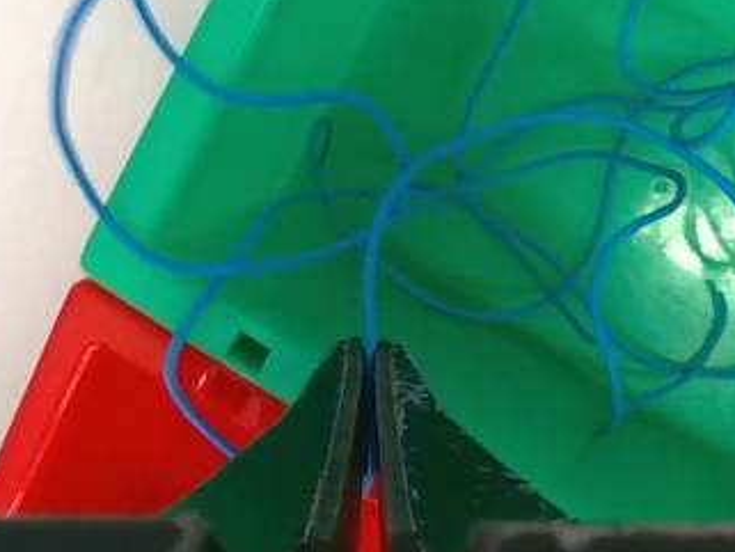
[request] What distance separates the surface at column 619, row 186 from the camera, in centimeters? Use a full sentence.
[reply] In camera coordinates, the surface at column 619, row 186 has a depth of 21.2 cm.
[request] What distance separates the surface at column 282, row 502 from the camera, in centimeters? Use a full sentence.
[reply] In camera coordinates, the surface at column 282, row 502 has a depth of 8.2 cm.
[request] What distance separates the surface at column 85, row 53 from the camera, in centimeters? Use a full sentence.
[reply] In camera coordinates, the surface at column 85, row 53 has a depth of 23.6 cm.
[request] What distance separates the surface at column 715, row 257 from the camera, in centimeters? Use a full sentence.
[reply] In camera coordinates, the surface at column 715, row 257 has a depth of 21.1 cm.
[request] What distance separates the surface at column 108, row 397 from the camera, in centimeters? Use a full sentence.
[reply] In camera coordinates, the surface at column 108, row 397 has a depth of 18.4 cm.
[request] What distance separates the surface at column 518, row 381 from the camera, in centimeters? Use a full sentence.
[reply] In camera coordinates, the surface at column 518, row 381 has a depth of 20.0 cm.
